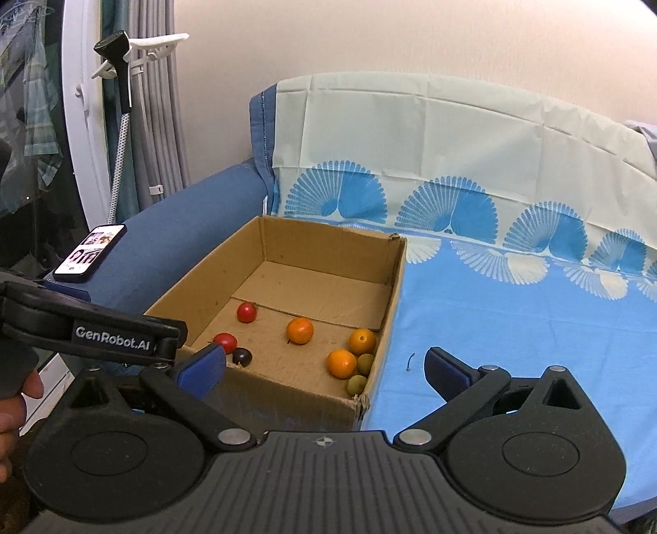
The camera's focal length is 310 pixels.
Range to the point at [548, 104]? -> approximately 21.4 in
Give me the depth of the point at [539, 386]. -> approximately 2.7 in
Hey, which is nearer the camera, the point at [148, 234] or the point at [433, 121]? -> the point at [148, 234]
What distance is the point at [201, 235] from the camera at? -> approximately 21.9 in
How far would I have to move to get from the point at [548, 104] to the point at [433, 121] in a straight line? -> approximately 13.3 in
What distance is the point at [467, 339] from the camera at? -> approximately 18.7 in
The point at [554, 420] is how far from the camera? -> approximately 2.0 in
